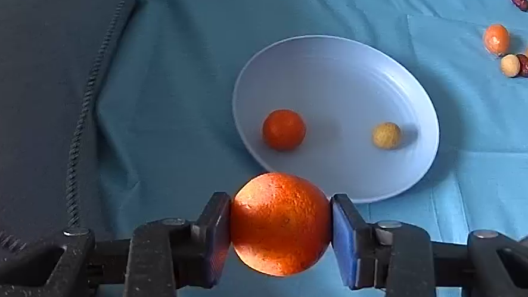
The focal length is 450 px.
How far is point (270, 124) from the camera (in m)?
0.382
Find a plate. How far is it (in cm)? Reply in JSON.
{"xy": [409, 116], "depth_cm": 43.1}
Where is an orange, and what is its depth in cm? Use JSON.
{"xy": [281, 223], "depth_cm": 12.9}
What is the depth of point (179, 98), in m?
0.413
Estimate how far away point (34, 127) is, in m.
0.258
